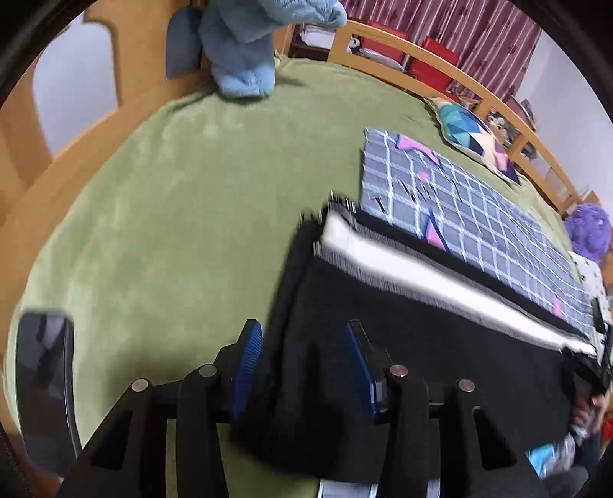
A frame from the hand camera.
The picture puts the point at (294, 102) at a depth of 0.39 meters.
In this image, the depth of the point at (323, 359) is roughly 0.14 meters.
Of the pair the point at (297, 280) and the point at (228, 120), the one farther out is the point at (228, 120).
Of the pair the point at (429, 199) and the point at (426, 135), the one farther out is the point at (426, 135).
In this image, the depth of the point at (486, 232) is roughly 0.30 meters.
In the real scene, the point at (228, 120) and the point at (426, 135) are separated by 0.50 meters, point to point.
